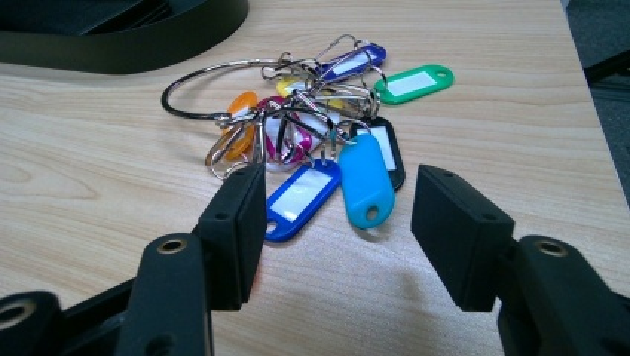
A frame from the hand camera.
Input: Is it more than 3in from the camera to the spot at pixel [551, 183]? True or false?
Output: True.
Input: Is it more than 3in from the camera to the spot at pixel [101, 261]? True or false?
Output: True.
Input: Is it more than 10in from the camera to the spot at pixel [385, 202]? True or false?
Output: False.
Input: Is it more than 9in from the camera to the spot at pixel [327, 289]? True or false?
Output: False.
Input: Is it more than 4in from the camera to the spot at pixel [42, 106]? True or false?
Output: True.
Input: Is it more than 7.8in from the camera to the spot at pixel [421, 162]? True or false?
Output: False.
